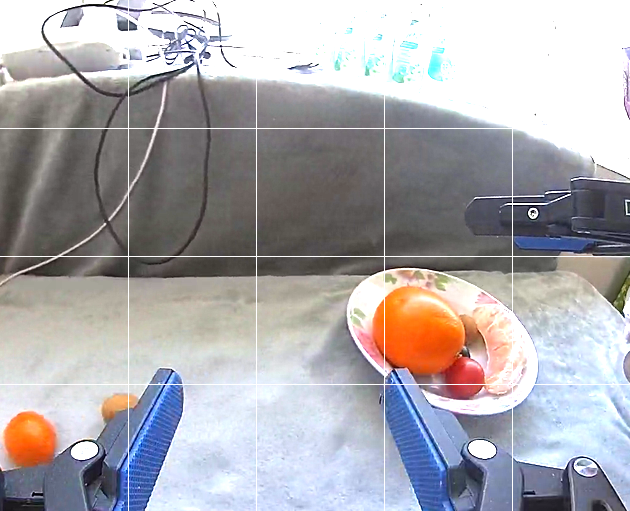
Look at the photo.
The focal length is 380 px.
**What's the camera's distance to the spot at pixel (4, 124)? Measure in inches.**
Estimated at 9.3 inches.

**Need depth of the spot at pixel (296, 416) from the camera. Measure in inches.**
Its depth is about 9.7 inches.

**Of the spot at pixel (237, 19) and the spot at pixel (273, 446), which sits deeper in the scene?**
The spot at pixel (237, 19) is more distant.

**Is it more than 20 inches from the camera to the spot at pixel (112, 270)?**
no

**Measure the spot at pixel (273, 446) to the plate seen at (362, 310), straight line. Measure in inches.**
I get 5.6 inches.

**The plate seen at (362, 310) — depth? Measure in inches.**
About 12.7 inches.

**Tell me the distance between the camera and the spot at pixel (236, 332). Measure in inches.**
12.0 inches, roughly.

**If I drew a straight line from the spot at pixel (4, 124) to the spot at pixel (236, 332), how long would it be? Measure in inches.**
About 11.2 inches.

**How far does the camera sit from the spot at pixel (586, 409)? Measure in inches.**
Close to 10.8 inches.

